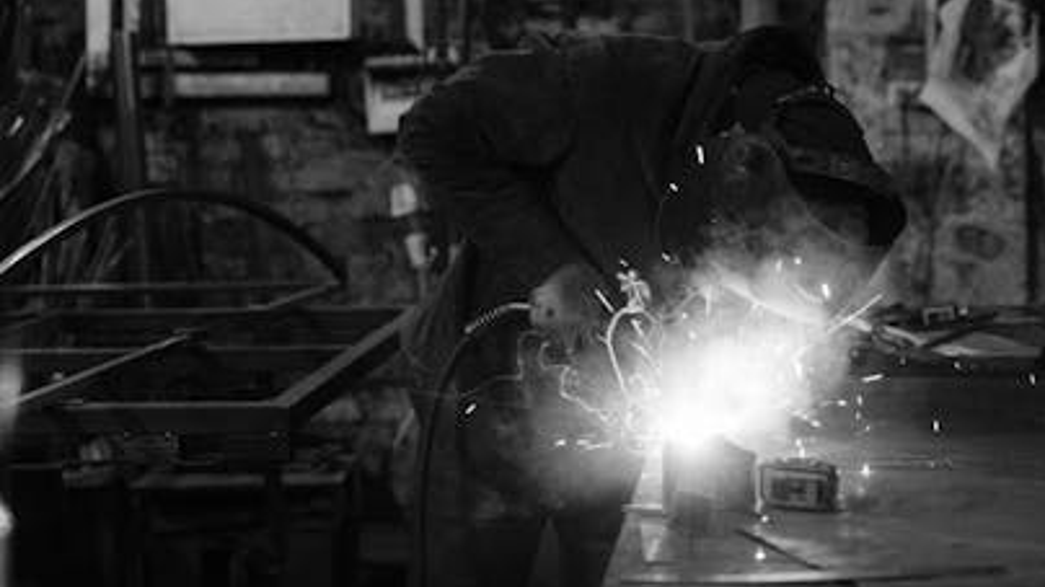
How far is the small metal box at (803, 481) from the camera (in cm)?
189.6
